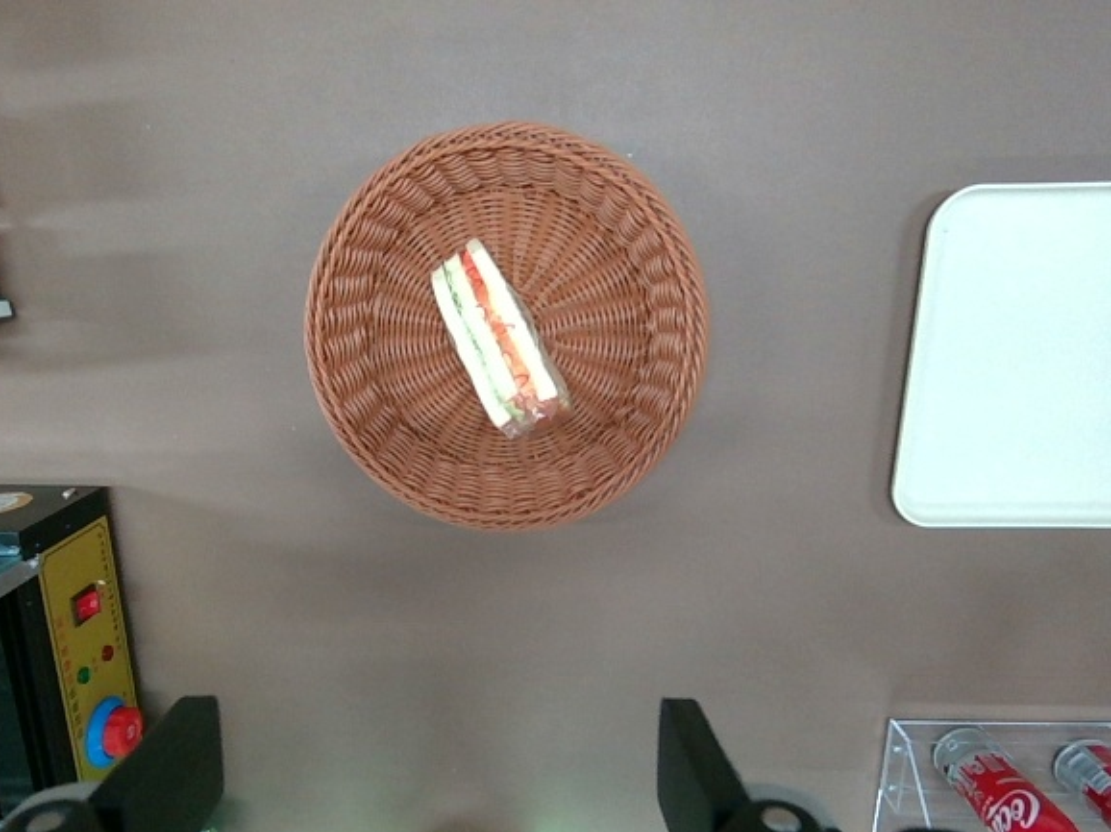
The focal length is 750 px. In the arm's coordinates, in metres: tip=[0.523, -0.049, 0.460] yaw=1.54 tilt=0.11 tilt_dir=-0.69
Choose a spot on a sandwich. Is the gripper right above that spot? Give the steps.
Sandwich: pixel (498, 341)
Going straight down, the gripper lands at: (512, 425)
Gap right in the picture ≈ -0.011 m
Gap up in the picture ≈ 0.053 m
Picture right, in the arm's axes = (cos(yaw), sin(yaw)) = (cos(1.54), sin(1.54)) = (0.031, 1.000)
Picture up, in the arm's axes = (-sin(yaw), cos(yaw)) = (-1.000, 0.031)
Move = gap right * picture right + gap up * picture up = -0.011 * (0.031, 1.000) + 0.053 * (-1.000, 0.031) = (-0.053, -0.009) m
New position = tip + move = (0.523, -0.049) + (-0.053, -0.009) = (0.470, -0.058) m
Distance to move = sqrt((-0.053)^2 + (-0.009)^2) = 0.054 m
Lined up (within 0.02 m)? 0.054 >= 0.02, so no
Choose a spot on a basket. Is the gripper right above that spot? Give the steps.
Basket: pixel (362, 414)
Going straight down, the gripper lands at: (512, 425)
Gap right in the picture ≈ -0.123 m
Gap up in the picture ≈ -0.009 m
Picture right, in the arm's axes = (cos(yaw), sin(yaw)) = (cos(1.54), sin(1.54)) = (0.031, 1.000)
Picture up, in the arm's axes = (-sin(yaw), cos(yaw)) = (-1.000, 0.031)
Move = gap right * picture right + gap up * picture up = -0.123 * (0.031, 1.000) + (-0.009) * (-1.000, 0.031) = (0.005, -0.123) m
New position = tip + move = (0.523, -0.049) + (0.005, -0.123) = (0.528, -0.172) m
Distance to move = sqrt(0.005^2 + (-0.123)^2) = 0.123 m
Lined up (within 0.02 m)? 0.123 >= 0.02, so no
